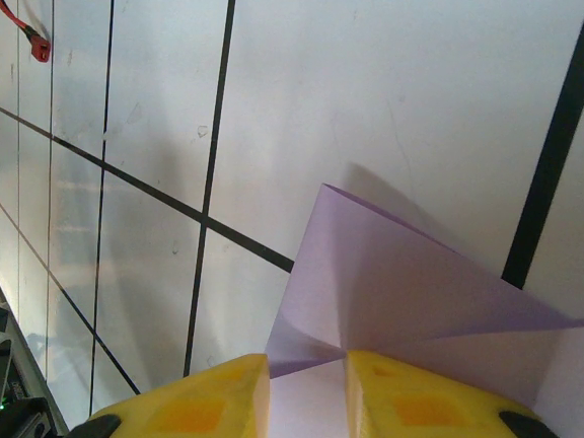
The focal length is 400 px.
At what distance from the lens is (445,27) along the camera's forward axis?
0.256 ft

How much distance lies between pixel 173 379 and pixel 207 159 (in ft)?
0.308

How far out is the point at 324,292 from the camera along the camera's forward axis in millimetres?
99

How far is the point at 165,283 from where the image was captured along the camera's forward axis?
0.167 m

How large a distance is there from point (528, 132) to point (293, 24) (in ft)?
0.221

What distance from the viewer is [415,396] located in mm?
69

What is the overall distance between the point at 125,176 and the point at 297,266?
0.393 ft

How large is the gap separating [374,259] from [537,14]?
0.177 feet

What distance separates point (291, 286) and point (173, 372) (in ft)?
0.287

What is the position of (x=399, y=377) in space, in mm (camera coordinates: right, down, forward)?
(20, 30, 74)

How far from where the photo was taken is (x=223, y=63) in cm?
13.1

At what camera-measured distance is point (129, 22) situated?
0.180 meters

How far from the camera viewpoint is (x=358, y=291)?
3.60 inches

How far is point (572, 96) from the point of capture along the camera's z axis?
64 millimetres

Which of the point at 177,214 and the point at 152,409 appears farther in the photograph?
the point at 177,214

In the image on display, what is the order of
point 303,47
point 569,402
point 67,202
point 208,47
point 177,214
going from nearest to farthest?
point 569,402
point 303,47
point 208,47
point 177,214
point 67,202

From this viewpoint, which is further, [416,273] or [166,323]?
[166,323]

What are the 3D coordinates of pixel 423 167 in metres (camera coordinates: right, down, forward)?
(0.027, -0.011, 0.083)

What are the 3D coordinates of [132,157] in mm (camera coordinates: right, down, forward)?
(-73, -28, 184)

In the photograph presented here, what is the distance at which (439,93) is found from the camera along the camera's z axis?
8.0 cm

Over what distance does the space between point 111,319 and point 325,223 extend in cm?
16.5

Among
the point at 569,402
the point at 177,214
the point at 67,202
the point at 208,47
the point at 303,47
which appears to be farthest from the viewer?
the point at 67,202

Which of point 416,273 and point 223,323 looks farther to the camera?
point 223,323
